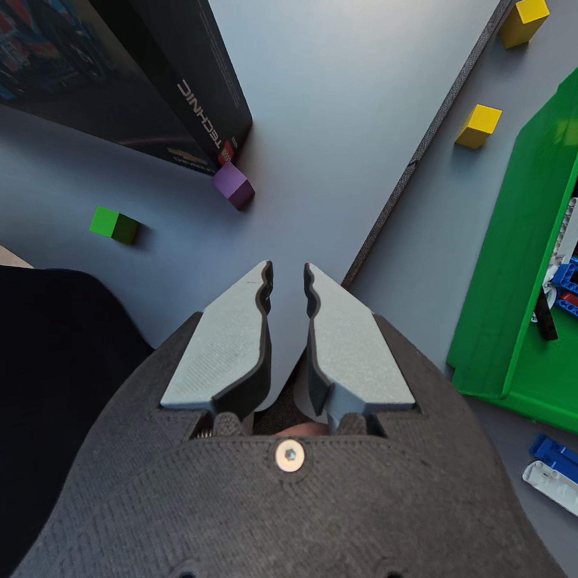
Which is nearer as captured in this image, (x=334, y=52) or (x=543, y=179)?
(x=543, y=179)

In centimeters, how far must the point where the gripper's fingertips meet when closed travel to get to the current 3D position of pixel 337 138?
15.5

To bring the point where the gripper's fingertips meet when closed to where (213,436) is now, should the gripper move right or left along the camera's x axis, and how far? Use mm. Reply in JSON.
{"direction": "left", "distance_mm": 17}

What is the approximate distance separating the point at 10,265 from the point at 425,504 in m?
0.42

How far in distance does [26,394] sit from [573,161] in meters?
0.39

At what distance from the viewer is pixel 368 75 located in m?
0.23

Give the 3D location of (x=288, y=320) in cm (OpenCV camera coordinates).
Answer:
(0.0, 2.8, 22.0)

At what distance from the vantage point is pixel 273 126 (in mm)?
238

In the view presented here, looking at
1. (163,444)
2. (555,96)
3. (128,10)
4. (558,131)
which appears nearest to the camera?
(163,444)

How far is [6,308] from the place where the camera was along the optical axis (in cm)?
17.3

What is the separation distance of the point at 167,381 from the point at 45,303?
20.4cm

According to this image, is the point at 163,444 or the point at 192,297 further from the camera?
the point at 192,297

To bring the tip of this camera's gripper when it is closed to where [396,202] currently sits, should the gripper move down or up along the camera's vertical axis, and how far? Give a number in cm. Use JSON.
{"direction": "up", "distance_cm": 8.3}

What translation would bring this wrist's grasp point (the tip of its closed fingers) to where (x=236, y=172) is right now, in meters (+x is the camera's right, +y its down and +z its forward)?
(-0.045, -0.088, 0.059)

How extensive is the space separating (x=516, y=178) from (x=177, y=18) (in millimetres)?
303

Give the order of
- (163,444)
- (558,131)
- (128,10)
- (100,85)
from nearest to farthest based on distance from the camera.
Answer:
(163,444) < (128,10) < (100,85) < (558,131)

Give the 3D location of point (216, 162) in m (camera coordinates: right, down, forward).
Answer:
(-0.063, -0.110, 0.211)

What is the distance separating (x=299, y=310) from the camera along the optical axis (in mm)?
220

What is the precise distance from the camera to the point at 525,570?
0.04m

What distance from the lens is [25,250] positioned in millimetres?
266

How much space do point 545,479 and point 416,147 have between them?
1.110 ft

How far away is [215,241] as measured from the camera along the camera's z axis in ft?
0.78

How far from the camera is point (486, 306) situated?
21.6 centimetres

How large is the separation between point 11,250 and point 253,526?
1.271 feet

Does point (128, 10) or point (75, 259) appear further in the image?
point (75, 259)

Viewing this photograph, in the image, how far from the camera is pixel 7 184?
278 millimetres

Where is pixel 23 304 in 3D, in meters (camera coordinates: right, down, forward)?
(-0.201, 0.012, 0.184)
